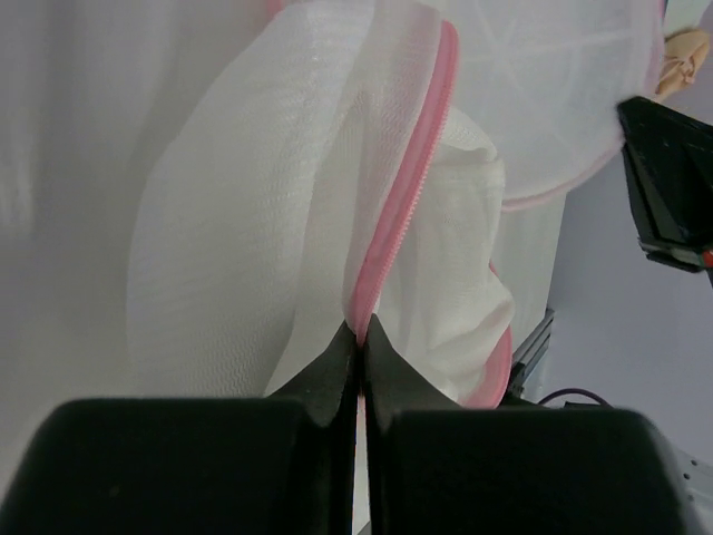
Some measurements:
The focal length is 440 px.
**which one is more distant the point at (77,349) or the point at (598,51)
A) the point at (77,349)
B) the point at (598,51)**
B

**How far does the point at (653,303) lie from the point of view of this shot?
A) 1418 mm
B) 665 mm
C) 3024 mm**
B

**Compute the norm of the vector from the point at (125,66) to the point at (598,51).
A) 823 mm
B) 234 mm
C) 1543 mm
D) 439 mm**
B

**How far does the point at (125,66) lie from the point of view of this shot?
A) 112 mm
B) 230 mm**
A

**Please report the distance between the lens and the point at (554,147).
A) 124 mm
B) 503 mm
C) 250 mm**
C

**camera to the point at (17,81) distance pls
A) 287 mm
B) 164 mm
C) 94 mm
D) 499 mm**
C

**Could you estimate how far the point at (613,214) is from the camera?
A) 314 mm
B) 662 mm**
B

